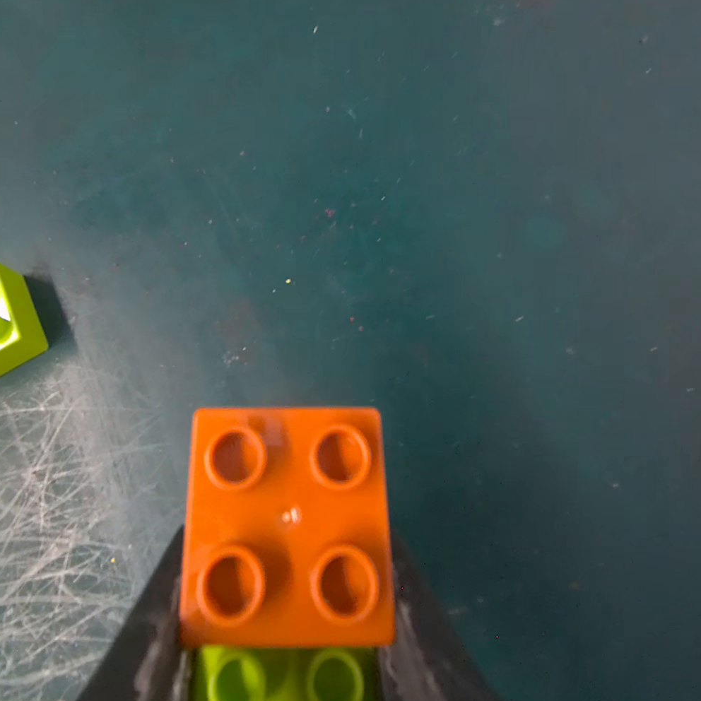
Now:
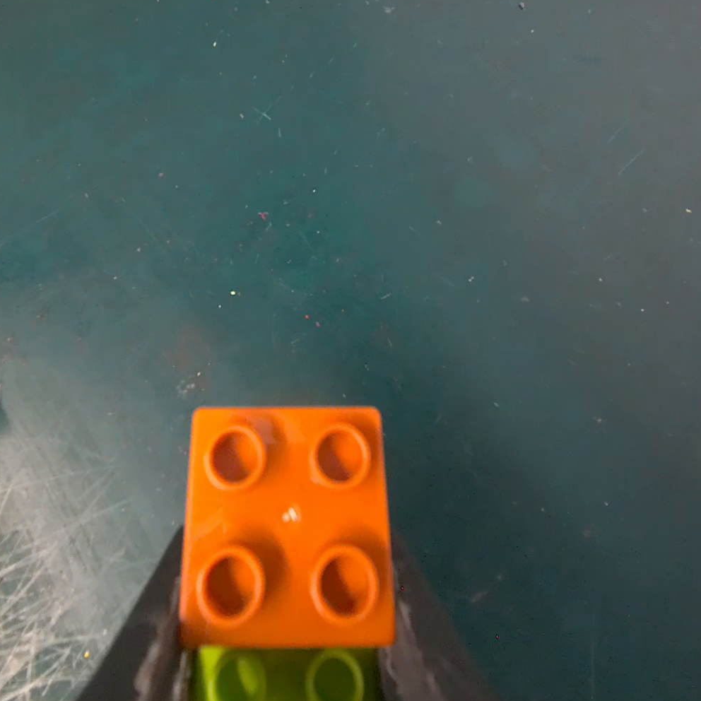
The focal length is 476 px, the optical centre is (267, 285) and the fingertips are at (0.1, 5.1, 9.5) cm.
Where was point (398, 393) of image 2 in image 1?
[424, 411]
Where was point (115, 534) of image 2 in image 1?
[150, 469]
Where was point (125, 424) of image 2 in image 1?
[173, 377]
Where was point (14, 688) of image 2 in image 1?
[52, 570]
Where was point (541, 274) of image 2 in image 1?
[592, 329]
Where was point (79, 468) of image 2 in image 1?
[129, 406]
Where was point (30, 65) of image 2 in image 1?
[140, 23]
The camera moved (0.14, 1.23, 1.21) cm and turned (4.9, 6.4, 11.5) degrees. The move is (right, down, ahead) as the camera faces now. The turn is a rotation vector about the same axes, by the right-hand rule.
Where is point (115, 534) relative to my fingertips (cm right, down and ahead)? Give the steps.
In image 1: (150, 469)
Lens distortion: small, but non-square pixels can throw off triangulation
Estimated depth: about 14.6 cm
Right of the camera: about -4.7 cm
Down from the camera: about 7.1 cm
From the fingertips = (right, down, depth) - fingertips = (-4.7, 7.1, 14.6) - (0.1, 5.1, 9.5) = (-4.8, 2.0, 5.1) cm
Would closing now pinch that exact spot? no
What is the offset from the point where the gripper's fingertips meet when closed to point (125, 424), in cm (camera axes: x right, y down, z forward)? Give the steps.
In image 1: (173, 377)
Lens distortion: small, but non-square pixels can throw off triangulation
Estimated depth: about 15.8 cm
Right of the camera: about -4.7 cm
Down from the camera: about 4.3 cm
From the fingertips = (right, down, depth) - fingertips = (-4.7, 4.3, 15.8) - (0.1, 5.1, 9.5) = (-4.8, -0.8, 6.3) cm
Would closing now pinch that exact spot? no
